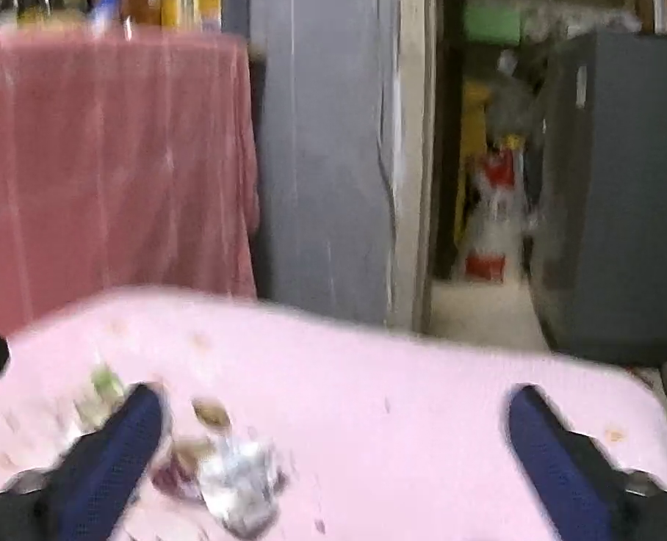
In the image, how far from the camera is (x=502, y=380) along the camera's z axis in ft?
0.874

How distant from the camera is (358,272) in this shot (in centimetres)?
74.3

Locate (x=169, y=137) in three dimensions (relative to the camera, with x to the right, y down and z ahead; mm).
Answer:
(-183, -147, 465)

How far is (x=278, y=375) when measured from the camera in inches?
11.03

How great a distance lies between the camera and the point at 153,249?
1.566 ft

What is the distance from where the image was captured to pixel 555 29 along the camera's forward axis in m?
1.436

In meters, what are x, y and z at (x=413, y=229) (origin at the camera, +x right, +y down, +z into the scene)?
(0.125, -0.064, 0.696)

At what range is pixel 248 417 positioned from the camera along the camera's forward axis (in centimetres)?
24.5

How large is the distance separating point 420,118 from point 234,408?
20.46 inches

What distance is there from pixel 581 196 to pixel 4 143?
3.490 ft

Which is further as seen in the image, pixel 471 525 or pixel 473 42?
pixel 473 42

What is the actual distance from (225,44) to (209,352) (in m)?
0.427

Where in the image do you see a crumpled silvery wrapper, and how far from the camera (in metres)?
[244, 481], 0.195 metres

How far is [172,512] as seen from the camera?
171 millimetres

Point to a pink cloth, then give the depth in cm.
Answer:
[20, 169], 29.5 cm

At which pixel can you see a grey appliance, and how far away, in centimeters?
[644, 191], 83.9 centimeters

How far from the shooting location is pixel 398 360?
0.294m

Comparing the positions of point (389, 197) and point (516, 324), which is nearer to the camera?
point (389, 197)

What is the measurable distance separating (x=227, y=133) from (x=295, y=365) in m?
0.390

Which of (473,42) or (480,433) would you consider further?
(473,42)
